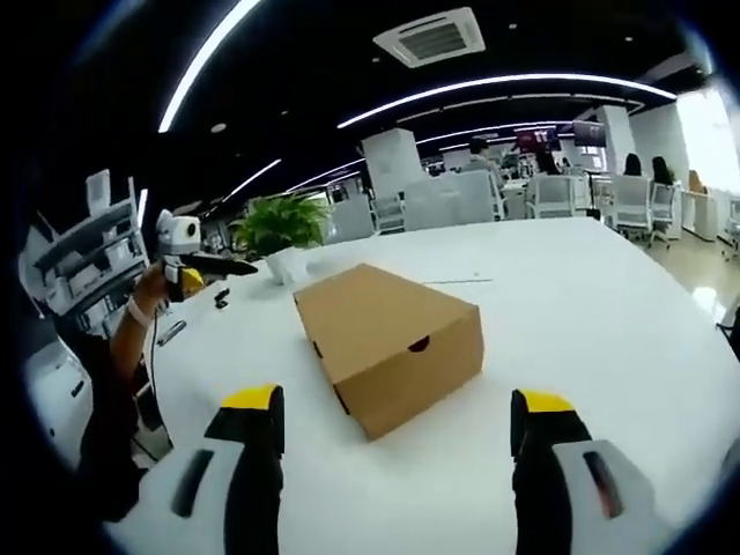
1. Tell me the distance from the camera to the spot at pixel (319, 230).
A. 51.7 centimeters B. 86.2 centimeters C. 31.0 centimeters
B.
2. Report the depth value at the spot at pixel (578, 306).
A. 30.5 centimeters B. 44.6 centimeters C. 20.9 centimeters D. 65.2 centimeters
A.
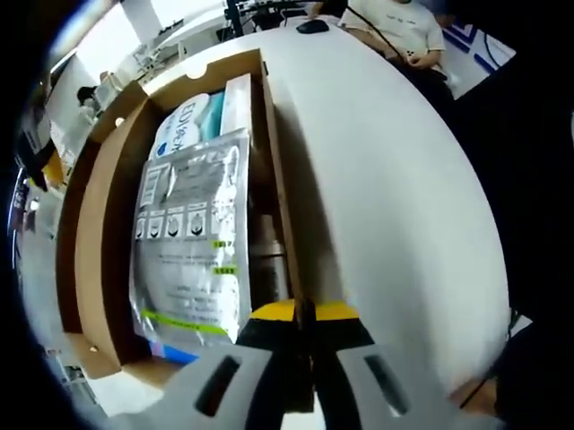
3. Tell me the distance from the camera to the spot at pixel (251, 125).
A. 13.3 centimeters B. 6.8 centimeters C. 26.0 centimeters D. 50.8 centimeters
A.
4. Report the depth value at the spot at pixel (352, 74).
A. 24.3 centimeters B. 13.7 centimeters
A.
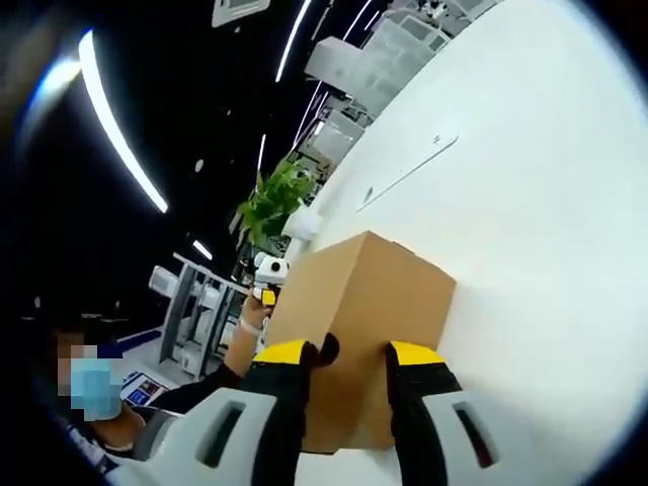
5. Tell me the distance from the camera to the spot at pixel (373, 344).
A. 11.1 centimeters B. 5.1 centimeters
A.
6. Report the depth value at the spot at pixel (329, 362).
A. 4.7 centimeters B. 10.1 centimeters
B.
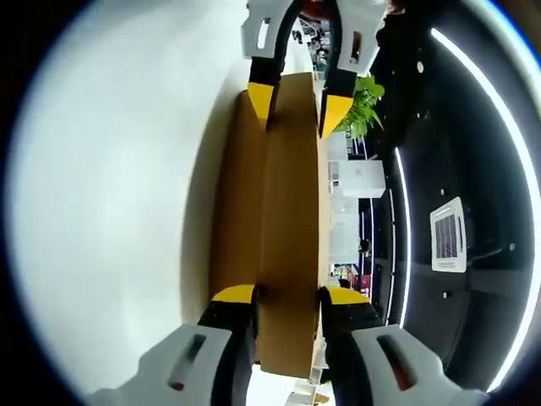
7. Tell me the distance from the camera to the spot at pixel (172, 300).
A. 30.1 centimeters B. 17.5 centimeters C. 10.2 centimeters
C.
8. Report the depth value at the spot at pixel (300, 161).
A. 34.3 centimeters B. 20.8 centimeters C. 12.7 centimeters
C.
